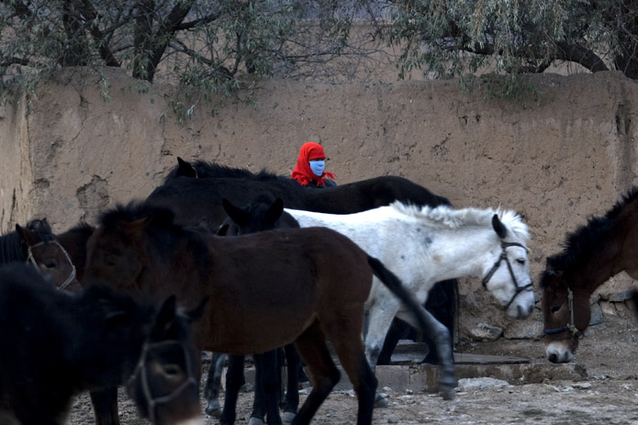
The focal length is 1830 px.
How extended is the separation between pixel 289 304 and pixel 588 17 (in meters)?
10.1

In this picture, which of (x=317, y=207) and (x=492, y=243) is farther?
(x=317, y=207)

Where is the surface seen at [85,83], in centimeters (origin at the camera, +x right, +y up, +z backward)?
(-248, 137, -1945)

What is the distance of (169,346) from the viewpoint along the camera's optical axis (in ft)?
26.8

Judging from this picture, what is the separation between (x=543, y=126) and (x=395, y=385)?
16.9ft

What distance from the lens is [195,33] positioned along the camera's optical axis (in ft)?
68.2

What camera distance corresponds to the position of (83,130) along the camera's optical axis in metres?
19.4

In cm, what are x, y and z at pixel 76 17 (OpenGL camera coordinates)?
(-266, 214, -2011)

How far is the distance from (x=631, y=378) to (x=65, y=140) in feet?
21.1

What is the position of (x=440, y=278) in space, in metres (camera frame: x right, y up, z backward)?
(1.01, -0.55, -15.20)

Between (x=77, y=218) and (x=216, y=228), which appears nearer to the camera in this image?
(x=216, y=228)

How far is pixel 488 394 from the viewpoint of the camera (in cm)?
1603

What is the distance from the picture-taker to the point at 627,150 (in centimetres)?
2081

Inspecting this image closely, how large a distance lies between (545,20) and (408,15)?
1.78 m

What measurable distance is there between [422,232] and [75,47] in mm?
6202

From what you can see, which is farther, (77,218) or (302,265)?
(77,218)

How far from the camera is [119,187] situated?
19662 mm

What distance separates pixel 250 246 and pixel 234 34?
29.8 ft

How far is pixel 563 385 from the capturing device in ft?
54.4

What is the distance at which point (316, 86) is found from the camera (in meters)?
20.7

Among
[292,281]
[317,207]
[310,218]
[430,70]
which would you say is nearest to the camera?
[292,281]

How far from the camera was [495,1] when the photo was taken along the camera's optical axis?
60.7 feet

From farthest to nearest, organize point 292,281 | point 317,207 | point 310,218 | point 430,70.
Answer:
point 430,70, point 317,207, point 310,218, point 292,281
